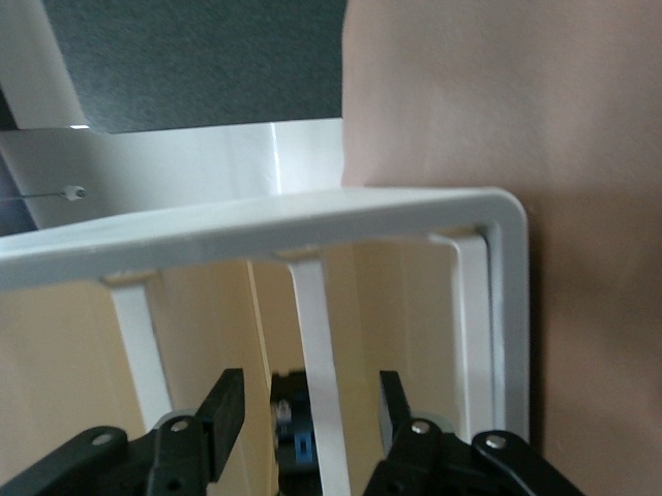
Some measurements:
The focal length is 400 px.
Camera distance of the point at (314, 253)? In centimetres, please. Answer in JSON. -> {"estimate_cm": 14.9}
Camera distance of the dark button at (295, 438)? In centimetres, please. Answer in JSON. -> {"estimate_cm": 19.6}
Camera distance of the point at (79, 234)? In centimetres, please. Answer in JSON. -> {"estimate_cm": 20.6}
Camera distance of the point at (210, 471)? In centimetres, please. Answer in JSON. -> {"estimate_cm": 11.8}
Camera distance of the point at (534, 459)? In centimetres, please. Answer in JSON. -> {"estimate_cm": 10.0}
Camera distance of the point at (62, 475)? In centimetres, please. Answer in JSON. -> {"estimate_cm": 9.2}
